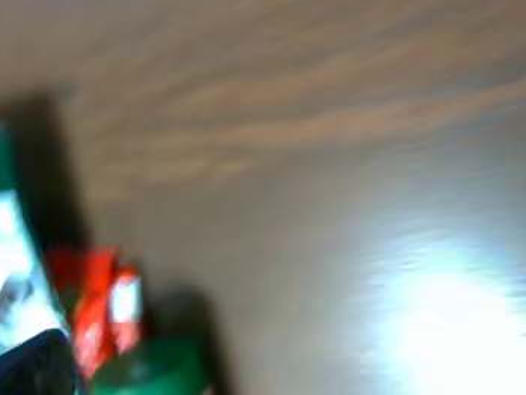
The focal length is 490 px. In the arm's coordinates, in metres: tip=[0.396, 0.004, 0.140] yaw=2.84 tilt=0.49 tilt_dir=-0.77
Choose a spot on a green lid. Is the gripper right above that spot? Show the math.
Green lid: at (149, 382)
Going straight down, the gripper lands at: (448, 195)
Gap right in the picture: about -0.149 m
Gap up in the picture: about -0.116 m
Picture right, in the arm's axes = (cos(yaw), sin(yaw)) = (cos(2.84), sin(2.84)) = (-0.955, 0.297)
Picture up, in the arm's axes = (-sin(yaw), cos(yaw)) = (-0.297, -0.955)
Move = gap right * picture right + gap up * picture up = -0.149 * (-0.955, 0.297) + (-0.116) * (-0.297, -0.955) = (0.177, 0.067) m
New position = tip + move = (0.396, 0.004) + (0.177, 0.067) = (0.573, 0.071) m
Distance to move = sqrt(0.177^2 + 0.067^2) = 0.189 m
Lined up (within 0.02 m)? 0.189 >= 0.02, so no
